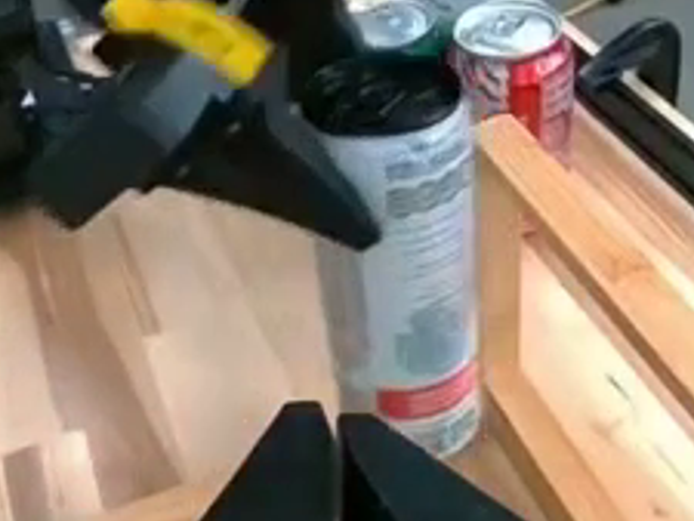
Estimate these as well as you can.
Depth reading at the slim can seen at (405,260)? Approximately 0.335 metres.
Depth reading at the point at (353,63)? Approximately 0.352 metres.
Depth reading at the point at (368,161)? Approximately 0.317 metres.
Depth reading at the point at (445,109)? Approximately 0.318 metres.
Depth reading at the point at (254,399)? Approximately 0.519 metres.
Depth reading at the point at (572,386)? Approximately 0.504 metres.
